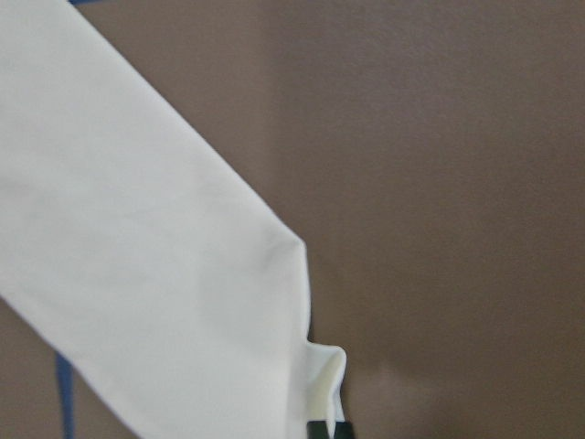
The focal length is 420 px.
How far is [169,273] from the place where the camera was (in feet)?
0.667

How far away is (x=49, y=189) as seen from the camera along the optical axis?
0.715 ft

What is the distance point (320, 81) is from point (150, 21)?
90 mm

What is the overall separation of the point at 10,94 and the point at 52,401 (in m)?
0.163

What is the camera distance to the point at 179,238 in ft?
0.664

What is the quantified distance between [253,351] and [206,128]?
0.107 meters

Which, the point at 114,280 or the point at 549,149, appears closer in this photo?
the point at 549,149

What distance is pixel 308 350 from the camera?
7.41 inches

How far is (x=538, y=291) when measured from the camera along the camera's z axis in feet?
0.569

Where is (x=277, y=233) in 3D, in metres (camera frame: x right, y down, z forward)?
(-0.007, 0.007, 0.193)

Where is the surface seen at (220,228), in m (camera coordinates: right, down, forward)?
(-0.034, 0.005, 0.198)

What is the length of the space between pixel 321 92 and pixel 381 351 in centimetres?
11.8

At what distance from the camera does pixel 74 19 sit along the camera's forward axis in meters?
0.214

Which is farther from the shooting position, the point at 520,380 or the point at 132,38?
the point at 132,38

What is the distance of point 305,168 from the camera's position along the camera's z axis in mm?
192

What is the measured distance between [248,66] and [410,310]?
5.23 inches

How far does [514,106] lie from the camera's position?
17.4 centimetres

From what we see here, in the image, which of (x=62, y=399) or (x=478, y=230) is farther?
(x=62, y=399)

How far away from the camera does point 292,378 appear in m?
0.189

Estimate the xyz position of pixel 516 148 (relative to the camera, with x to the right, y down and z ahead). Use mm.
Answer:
(92, -29, 174)

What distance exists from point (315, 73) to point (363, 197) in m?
0.060
